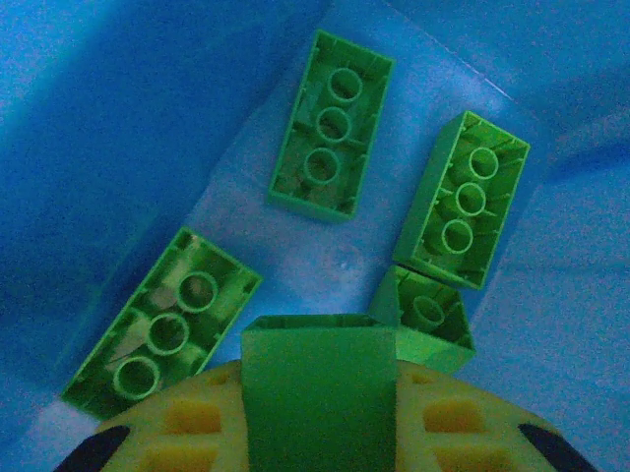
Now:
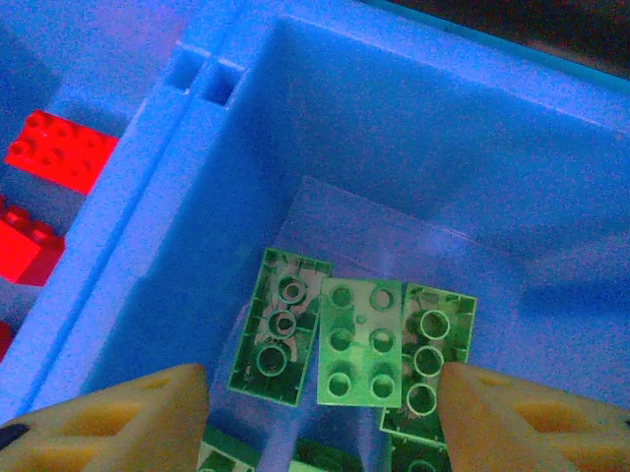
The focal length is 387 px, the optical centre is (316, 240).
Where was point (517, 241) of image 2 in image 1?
[574, 98]
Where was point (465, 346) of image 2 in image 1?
[509, 192]
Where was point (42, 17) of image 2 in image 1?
out of view
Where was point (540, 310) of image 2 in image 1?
[584, 170]
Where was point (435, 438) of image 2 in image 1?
[466, 277]
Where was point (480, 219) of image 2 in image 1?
[552, 60]
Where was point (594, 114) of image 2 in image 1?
out of view
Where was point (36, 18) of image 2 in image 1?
out of view
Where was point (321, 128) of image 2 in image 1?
out of view
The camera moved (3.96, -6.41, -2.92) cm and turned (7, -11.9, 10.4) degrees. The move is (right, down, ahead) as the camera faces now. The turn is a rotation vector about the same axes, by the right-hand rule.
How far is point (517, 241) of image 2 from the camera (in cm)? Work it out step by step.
In image 1: (574, 98)
Lens distortion: small
Without the rotation = (574, 98) rotated by (-7, 11.9, -10.4) degrees = (661, 74)
Parallax in y = 74 - 241 = -167 px
Pixels from centre = 74 - 240 = -166 px
Depth = (focal length × move down - pixels from centre × move ahead) / parallax = (387 × (-6.41) - (-166) × (-2.92)) / (-167) = (-2480.67 - 484.72) / (-167) = -2965.39 / (-167) = 17.8 cm
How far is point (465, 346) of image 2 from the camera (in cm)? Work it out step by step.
In image 1: (509, 192)
Lens distortion: small
Without the rotation = (509, 192) rotated by (-7, 11.9, -10.4) degrees = (609, 190)
Parallax in y = 190 - 346 = -156 px
Pixels from centre = 190 - 240 = -50 px
Depth = (focal length × move down - pixels from centre × move ahead) / parallax = (387 × (-6.41) - (-50) × (-2.92)) / (-156) = (-2480.67 - 146) / (-156) = -2626.67 / (-156) = 16.8 cm
